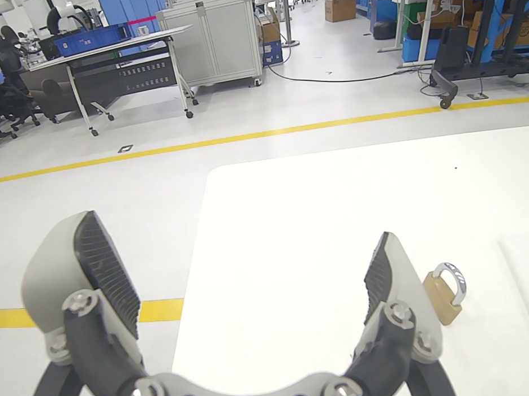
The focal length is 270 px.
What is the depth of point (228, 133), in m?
2.297
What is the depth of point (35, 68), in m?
2.504
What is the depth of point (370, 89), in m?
2.438
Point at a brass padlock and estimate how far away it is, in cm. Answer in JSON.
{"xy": [446, 304], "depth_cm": 25.7}
